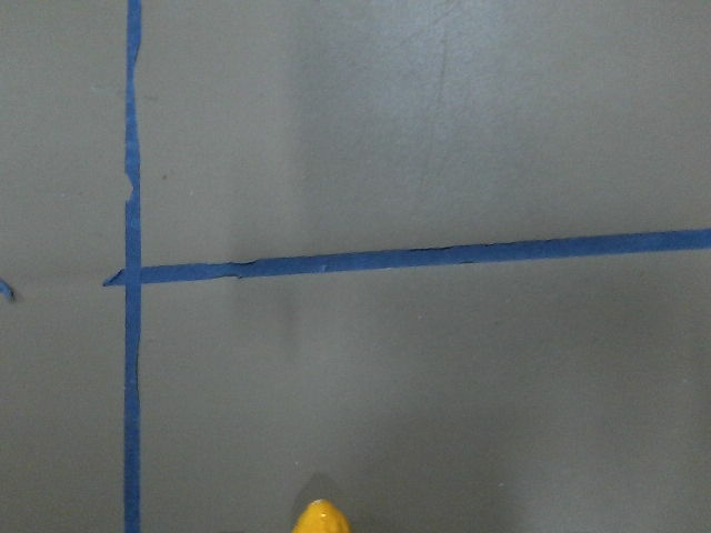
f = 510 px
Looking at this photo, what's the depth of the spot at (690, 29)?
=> 26.7 centimeters
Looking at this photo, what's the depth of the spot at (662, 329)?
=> 25.7 centimeters
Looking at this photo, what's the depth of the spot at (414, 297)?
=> 27.6 centimeters
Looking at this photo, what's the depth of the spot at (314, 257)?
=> 28.6 centimeters
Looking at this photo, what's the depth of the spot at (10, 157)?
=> 32.0 centimeters
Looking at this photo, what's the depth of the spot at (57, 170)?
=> 31.5 centimeters
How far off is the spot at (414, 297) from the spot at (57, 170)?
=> 23.1 centimeters
